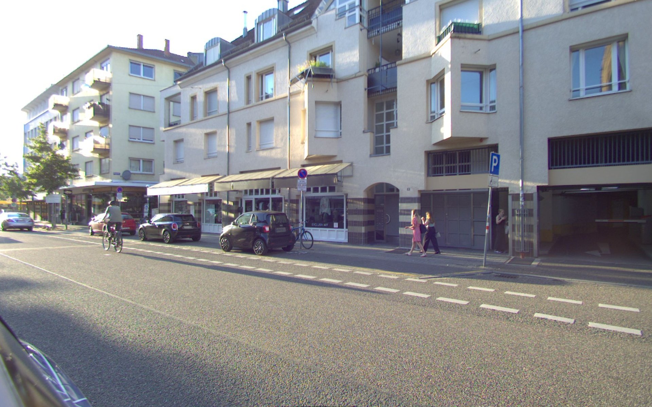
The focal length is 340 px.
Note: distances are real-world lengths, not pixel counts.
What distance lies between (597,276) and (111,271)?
463 inches

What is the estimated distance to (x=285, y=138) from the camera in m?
17.9

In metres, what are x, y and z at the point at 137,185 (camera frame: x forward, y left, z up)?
(31.25, 16.91, 1.55)

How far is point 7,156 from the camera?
4314cm

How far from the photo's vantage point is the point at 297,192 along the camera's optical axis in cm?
1726

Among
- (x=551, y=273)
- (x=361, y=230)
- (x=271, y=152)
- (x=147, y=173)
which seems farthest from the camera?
(x=147, y=173)

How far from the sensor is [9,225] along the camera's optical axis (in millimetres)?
25163

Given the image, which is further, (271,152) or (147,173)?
(147,173)

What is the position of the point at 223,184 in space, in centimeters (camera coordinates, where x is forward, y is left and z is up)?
(1872, 540, 97)

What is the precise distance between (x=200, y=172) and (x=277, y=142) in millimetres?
7243

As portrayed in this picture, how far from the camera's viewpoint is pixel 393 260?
11.0 m

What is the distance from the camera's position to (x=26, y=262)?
949cm

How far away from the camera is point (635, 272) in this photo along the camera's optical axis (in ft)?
27.8

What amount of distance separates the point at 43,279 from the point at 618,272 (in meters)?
13.2

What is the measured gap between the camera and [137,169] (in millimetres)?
33186

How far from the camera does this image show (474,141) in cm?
1213

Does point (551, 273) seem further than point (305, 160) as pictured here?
No

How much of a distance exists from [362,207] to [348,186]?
118 centimetres

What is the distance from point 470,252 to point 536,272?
3453 millimetres

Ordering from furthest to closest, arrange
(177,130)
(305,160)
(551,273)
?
(177,130)
(305,160)
(551,273)

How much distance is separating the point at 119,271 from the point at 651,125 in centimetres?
1457

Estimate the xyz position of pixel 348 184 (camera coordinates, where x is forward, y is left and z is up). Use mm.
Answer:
(15316, -1262, 796)

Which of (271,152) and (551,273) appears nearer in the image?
(551,273)
